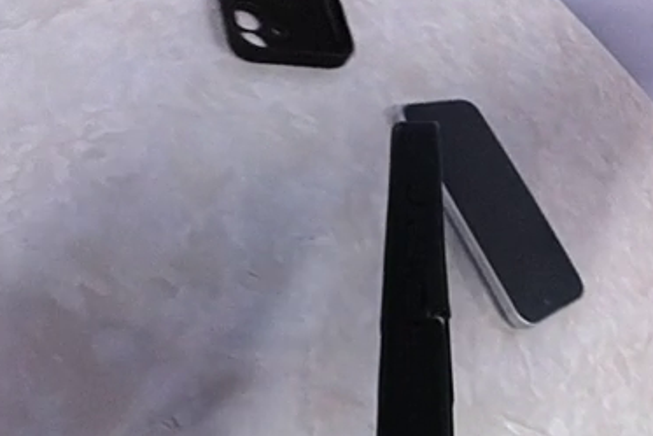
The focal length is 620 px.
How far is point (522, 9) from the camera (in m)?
0.51
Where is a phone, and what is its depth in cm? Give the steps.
Position in the image: (529, 275)
Edges: (432, 101), (550, 312)
Span in the image = √((550 − 432)² + (312 − 101)²) = 242 px
Physical span ≈ 14.5 cm
Depth = focal length × physical span ÷ span in the image = 620 × 14.5 ÷ 242 = 37.1 cm
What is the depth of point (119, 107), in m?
0.26
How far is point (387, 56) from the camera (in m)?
0.37
